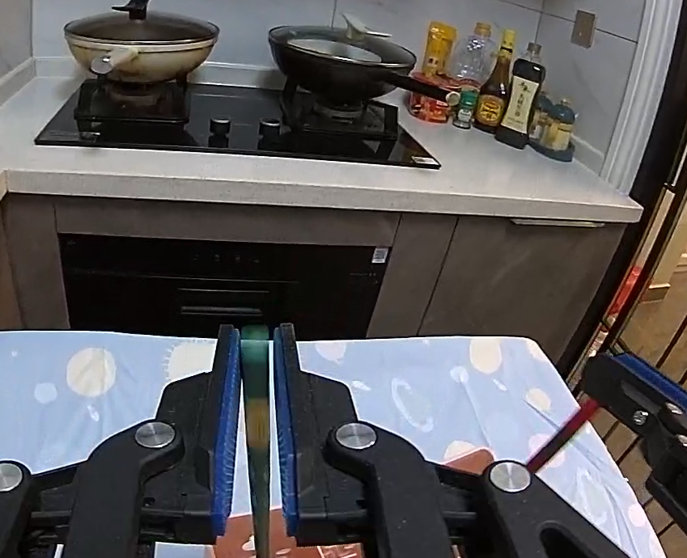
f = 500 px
Input: Find the distance between the wok at (139, 44) and the camera. (Unit: inches) Reply in plain English.
Output: It's about 30 in away.
Input: point (124, 2) or point (187, 417) nearer to camera
Reply in plain English.
Output: Looks like point (187, 417).
Input: For my depth test, please say which of point (448, 500) and point (195, 99) is the farther object. Reply in plain English.
Output: It would be point (195, 99).
Input: How far are the stove at (232, 129) and the pan at (341, 57) from each other? (Unit: inches) Reply in plain English.
Output: Just about 11 in.
Input: Could you tell me how far apart the wok at (139, 44) and point (527, 131) really are? (Unit: inches) Reply in plain English.
Output: 37 in or so.
Input: What is the Euclidean distance between point (602, 180) and point (195, 99)? (Unit: inches) Reply in plain English.
Output: 40 in
